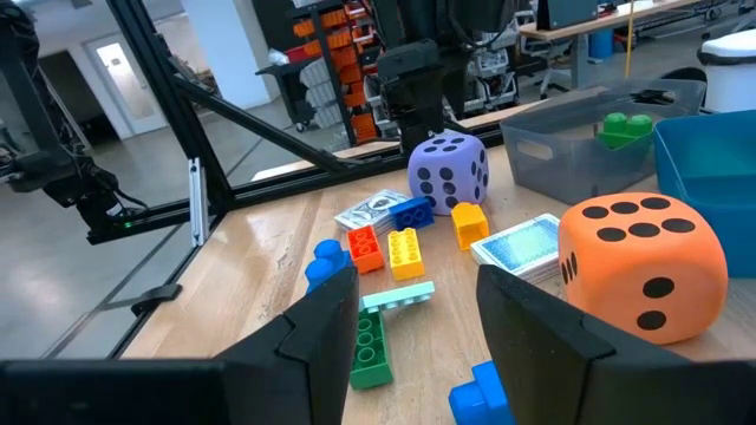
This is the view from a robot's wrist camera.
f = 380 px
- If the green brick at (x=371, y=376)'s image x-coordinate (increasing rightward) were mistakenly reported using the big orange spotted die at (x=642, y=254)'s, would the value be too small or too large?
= too large
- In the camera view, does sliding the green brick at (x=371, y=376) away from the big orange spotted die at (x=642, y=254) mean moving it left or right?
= left
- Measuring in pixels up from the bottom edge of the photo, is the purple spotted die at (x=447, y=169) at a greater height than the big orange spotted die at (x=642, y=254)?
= yes
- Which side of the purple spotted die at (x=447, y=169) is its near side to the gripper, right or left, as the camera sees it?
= left
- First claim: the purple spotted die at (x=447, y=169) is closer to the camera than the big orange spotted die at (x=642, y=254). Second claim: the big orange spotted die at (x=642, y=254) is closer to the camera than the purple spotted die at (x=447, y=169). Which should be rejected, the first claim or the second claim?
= the first claim
